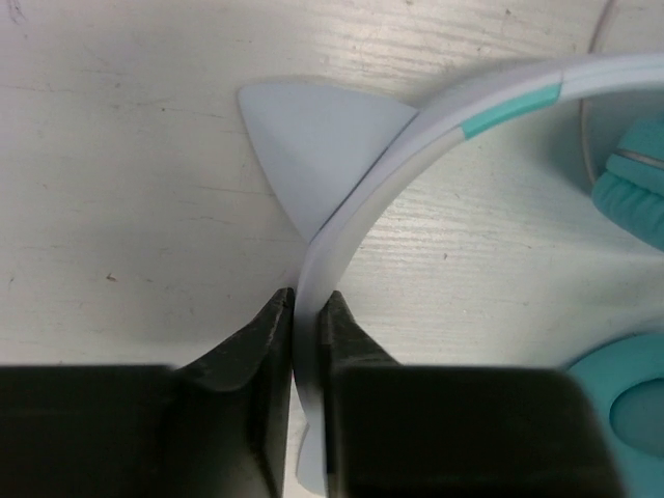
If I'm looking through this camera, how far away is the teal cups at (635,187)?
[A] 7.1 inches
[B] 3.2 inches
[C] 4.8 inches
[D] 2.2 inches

C

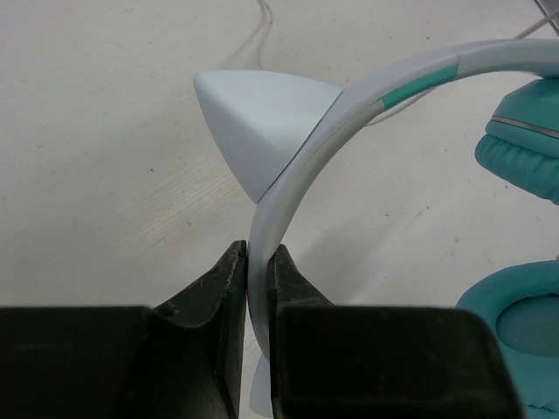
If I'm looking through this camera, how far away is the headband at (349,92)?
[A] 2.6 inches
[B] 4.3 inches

B

